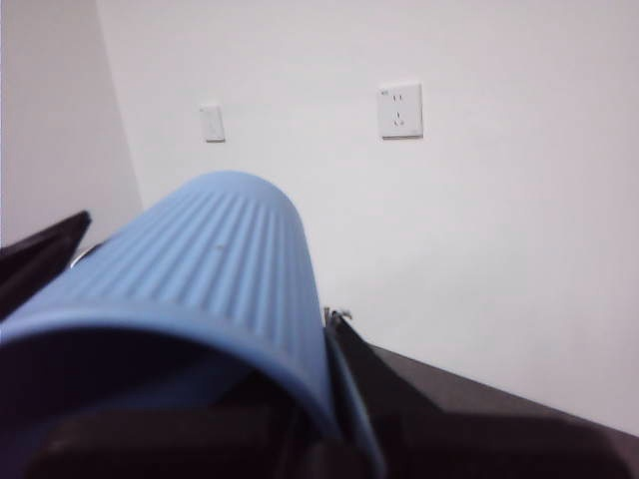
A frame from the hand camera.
the depth at pixel (x=25, y=406)? Give it in inches. Tell me briefly. Somewhere near 4.4 inches.
What's the distance from my viewpoint to the socket @ (x=401, y=111)? Give it in inches. Tell me briefly. Roughly 30.3 inches from the viewpoint.
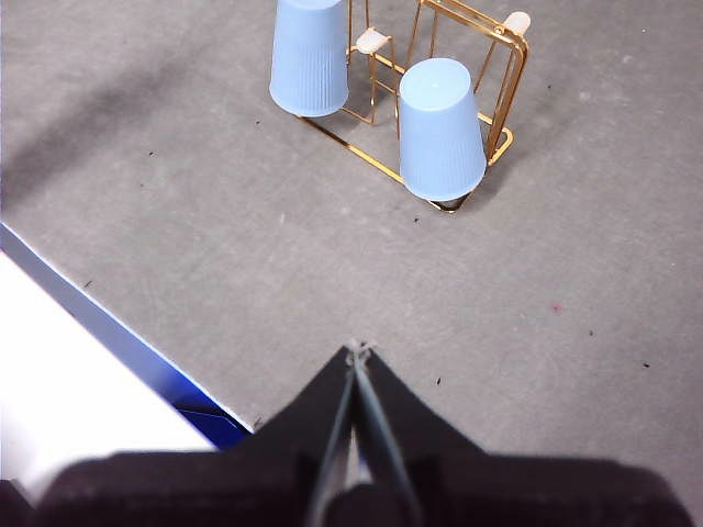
the depth at pixel (x=157, y=205)? Give it in inches. Tell me briefly. Somewhere near 20.2 inches.
What's the distance from my viewpoint to pixel (x=303, y=268)? Give it in inches. Tell me briefly. Roughly 19.1 inches from the viewpoint.
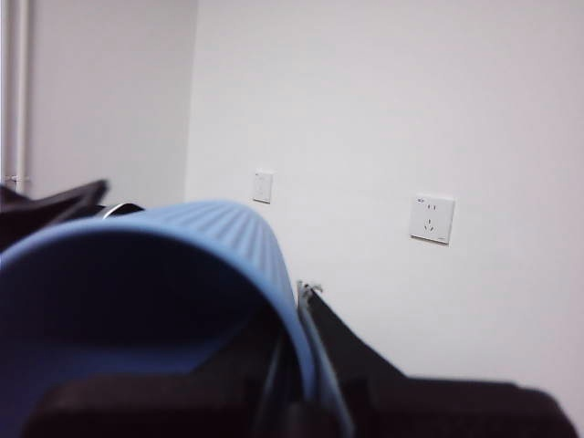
the depth at the blue cup @ (x=165, y=265)? Give it in inches. Tell me briefly. Somewhere near 6.8 inches.
What's the distance from my viewpoint to pixel (x=115, y=57)? Give it in inches. Tell me briefly. Roughly 42.1 inches from the viewpoint.
